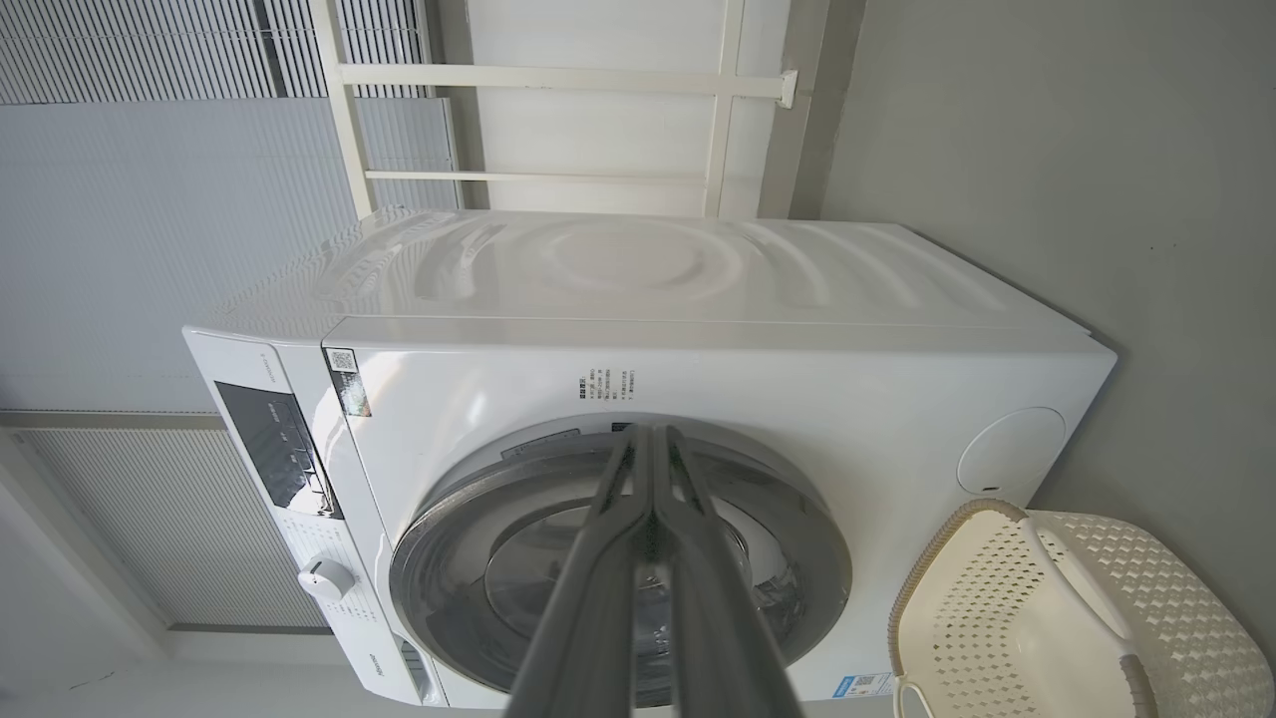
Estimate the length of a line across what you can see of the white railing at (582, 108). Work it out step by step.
True span: about 79.3 cm
Endpoints: (332, 108), (731, 108)
Span in the image = 731 - 332 = 399 px
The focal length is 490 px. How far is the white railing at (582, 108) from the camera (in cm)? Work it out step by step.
Depth = focal length * true span / span in the image = 490 * 79.3 / 399 = 97.4 cm
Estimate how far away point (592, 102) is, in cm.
103.1
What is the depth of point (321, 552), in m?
0.51
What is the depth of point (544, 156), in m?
1.08
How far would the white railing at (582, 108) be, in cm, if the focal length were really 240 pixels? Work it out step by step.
Depth = focal length * true span / span in the image = 240 * 79.3 / 399 = 47.7 cm
